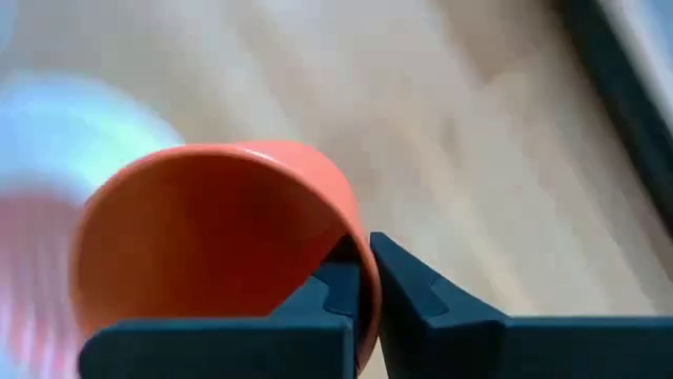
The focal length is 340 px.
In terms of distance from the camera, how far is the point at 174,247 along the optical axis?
11.9 cm

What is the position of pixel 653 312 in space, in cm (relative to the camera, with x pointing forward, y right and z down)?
(24.1, 22.6, 8.7)

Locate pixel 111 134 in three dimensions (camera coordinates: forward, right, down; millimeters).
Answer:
(289, -192, -48)

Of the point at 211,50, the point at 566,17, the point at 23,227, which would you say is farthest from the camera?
the point at 23,227

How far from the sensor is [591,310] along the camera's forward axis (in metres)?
0.249

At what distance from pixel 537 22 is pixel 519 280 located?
0.584 feet

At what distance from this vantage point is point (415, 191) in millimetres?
252

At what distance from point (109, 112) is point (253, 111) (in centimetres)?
13.0

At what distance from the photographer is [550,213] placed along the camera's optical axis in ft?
0.781

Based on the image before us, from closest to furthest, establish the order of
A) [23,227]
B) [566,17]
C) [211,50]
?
[566,17], [211,50], [23,227]

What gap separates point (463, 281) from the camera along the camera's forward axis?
0.861 ft

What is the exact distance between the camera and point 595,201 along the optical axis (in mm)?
230

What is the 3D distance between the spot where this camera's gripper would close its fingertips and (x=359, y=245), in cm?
2.8

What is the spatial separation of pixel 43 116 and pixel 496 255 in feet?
1.302

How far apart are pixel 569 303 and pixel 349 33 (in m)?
0.253

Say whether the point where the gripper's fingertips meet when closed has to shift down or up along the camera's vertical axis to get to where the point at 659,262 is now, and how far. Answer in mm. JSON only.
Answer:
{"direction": "down", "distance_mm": 31}

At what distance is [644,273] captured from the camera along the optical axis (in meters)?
0.236

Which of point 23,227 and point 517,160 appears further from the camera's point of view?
point 23,227

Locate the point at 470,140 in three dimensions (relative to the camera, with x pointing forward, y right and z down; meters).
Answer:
(0.237, 0.093, -0.034)

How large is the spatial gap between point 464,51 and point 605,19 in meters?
0.077

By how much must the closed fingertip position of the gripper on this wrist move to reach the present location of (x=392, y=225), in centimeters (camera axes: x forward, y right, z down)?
(15.3, 3.3, 0.9)

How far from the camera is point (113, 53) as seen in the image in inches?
10.69

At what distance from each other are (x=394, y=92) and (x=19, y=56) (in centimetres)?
31.8

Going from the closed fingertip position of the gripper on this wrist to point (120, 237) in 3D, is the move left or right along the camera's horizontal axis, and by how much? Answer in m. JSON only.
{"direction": "left", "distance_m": 0.074}

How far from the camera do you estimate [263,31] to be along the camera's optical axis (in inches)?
9.66

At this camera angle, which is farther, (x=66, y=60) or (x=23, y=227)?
(x=23, y=227)
